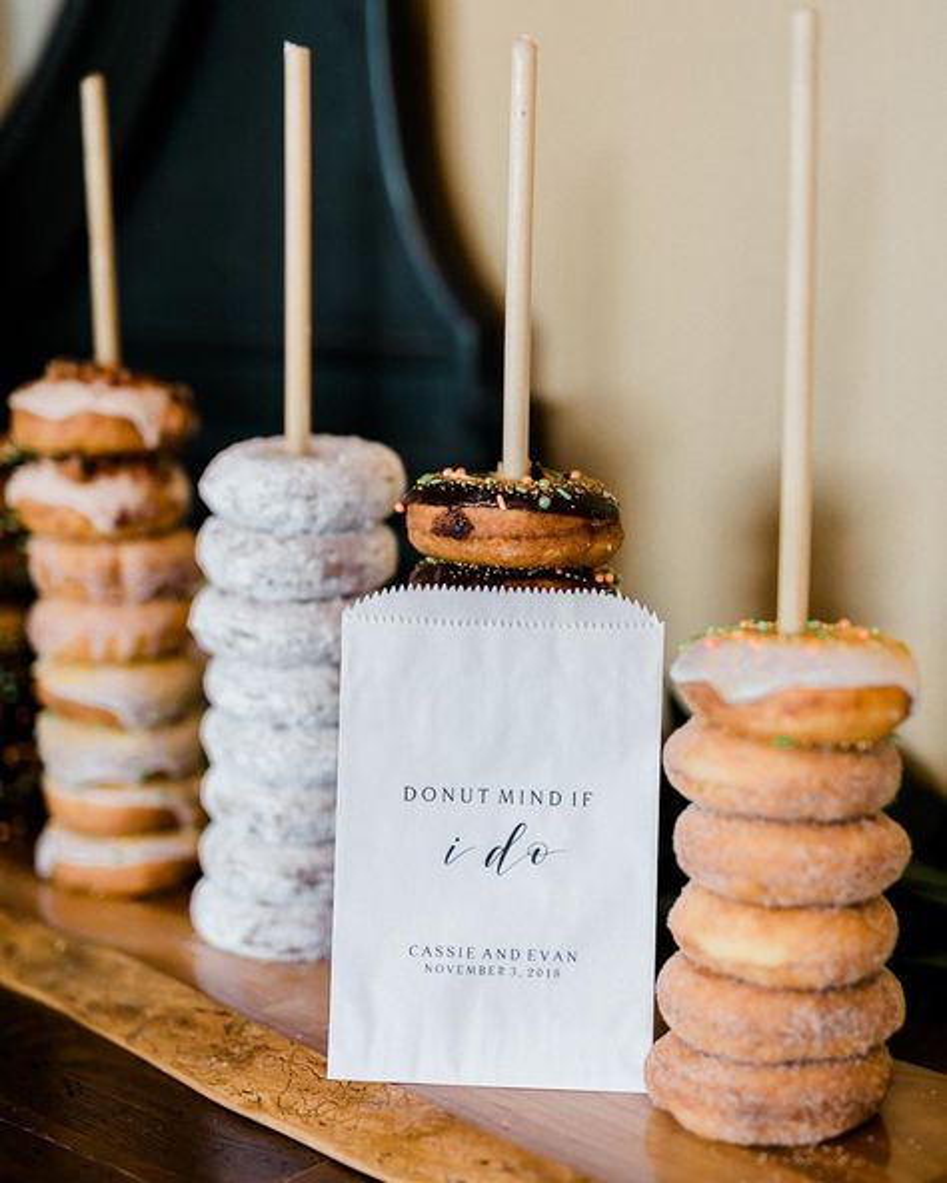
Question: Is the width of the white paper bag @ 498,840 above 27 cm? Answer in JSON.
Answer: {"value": false}

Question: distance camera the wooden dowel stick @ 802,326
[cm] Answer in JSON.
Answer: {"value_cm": 88.1}

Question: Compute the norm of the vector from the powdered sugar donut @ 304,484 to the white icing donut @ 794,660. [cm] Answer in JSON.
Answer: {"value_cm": 26.5}

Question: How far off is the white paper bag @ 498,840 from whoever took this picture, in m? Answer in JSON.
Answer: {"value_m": 0.937}

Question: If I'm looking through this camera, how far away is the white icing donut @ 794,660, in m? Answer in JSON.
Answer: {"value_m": 0.863}

